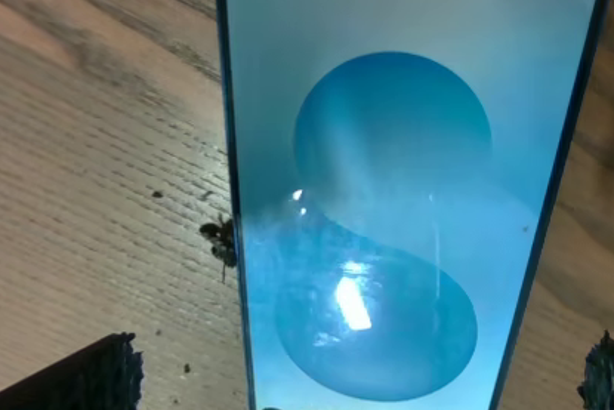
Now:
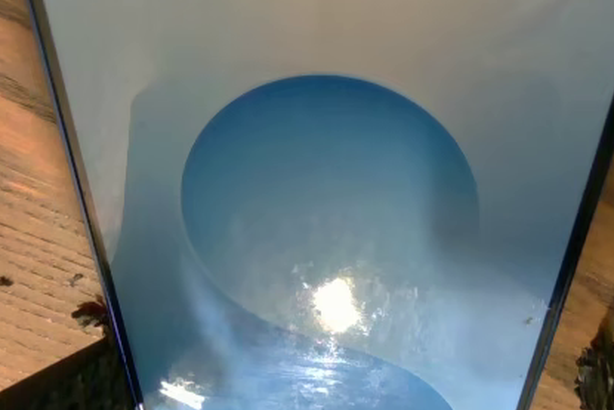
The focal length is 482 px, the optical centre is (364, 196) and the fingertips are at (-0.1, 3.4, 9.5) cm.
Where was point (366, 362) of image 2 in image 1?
[407, 260]
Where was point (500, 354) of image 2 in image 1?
[503, 257]
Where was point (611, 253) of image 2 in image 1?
[587, 189]
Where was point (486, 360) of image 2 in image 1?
[491, 262]
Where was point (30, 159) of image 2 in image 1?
[193, 105]
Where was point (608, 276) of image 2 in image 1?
[589, 207]
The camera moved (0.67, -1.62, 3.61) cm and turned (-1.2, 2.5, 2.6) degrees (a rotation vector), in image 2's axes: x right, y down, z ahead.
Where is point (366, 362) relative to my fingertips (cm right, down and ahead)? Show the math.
Match in image 1: (407, 260)
Lens distortion: small
Corrected for the turn = (407, 260) rotated by (1.2, -2.5, -2.6) degrees = (388, 248)
Parallax in y = 248 - 362 = -114 px
Pixels from centre = 248 - 196 = 52 px
Depth = (focal length * move down - pixels from centre * move ahead) / parallax = (482 * (-1.62) - 52 * 3.61) / (-114) = (-780.84 - 187.72) / (-114) = -968.56 / (-114) = 8.5 cm
Right of the camera = (x - centre x) * depth / focal length = (366 - 364) * 8.5 / 482 = 0.0 cm
Down from the camera = (y - centre y) * depth / focal length = (362 - 196) * 8.5 / 482 = 2.9 cm
Offset = (right, down, depth) - fingertips = (0.0, 2.9, 8.5) - (-0.1, 3.4, 9.5) = (0.1, -0.5, -1.0) cm
Is that point where the fingertips would close? yes
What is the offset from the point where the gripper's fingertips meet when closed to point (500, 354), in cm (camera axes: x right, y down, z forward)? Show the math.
Match in image 1: (503, 257)
Lens distortion: small
Corrected for the turn = (503, 257) rotated by (1.2, -2.5, -2.6) degrees = (483, 240)
Parallax in y = 240 - 354 = -114 px
Pixels from centre = 240 - 196 = 44 px
Depth = (focal length * move down - pixels from centre * move ahead) / parallax = (482 * (-1.62) - 44 * 3.61) / (-114) = (-780.84 - 158.84) / (-114) = -939.68 / (-114) = 8.2 cm
Right of the camera = (x - centre x) * depth / focal length = (500 - 364) * 8.2 / 482 = 2.3 cm
Down from the camera = (y - centre y) * depth / focal length = (354 - 196) * 8.2 / 482 = 2.7 cm
Offset = (right, down, depth) - fingertips = (2.3, 2.7, 8.2) - (-0.1, 3.4, 9.5) = (2.4, -0.7, -1.3) cm
Is that point where the fingertips would close? maybe
